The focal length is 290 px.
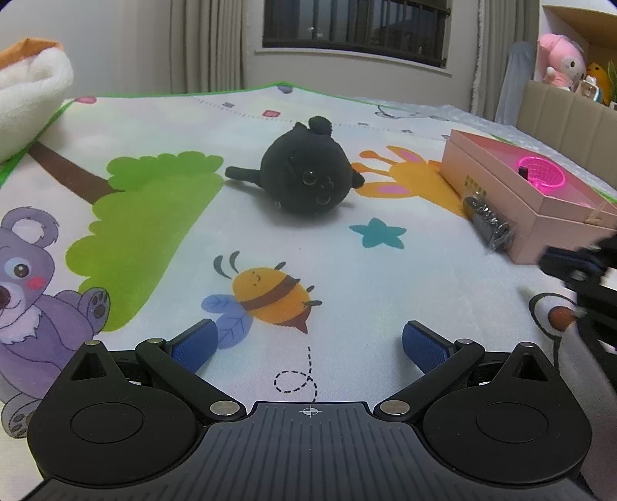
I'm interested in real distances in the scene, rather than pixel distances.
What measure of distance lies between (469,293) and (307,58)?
2015 millimetres

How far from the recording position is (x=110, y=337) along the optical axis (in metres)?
0.125

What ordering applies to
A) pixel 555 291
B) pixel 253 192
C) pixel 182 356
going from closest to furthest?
1. pixel 182 356
2. pixel 555 291
3. pixel 253 192

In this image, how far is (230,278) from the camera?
0.592 feet

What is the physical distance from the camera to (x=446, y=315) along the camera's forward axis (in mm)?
162

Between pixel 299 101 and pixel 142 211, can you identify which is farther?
pixel 299 101

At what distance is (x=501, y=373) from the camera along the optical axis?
6.5 centimetres

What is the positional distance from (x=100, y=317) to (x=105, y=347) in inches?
2.98

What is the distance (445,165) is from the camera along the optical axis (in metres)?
0.342

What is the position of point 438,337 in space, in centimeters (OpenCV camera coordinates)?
(5.3, 3.5, 10.9)

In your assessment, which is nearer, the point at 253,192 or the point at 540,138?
the point at 253,192

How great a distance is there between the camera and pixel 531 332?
0.484 ft

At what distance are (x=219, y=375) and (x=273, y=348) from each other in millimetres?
31

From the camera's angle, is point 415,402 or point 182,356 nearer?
point 415,402

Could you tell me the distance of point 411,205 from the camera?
0.890 ft

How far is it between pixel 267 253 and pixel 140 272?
0.295 feet

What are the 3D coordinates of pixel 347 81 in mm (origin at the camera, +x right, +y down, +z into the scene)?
(262, -1220, 1771)

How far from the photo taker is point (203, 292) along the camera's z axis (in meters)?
0.168

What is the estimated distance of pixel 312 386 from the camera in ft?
0.411

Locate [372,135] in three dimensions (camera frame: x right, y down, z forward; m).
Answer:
(0.113, -0.218, 0.491)

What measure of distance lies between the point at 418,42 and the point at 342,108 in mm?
1726

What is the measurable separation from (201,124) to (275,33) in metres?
1.703

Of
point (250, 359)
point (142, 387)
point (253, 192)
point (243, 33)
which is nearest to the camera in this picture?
point (142, 387)
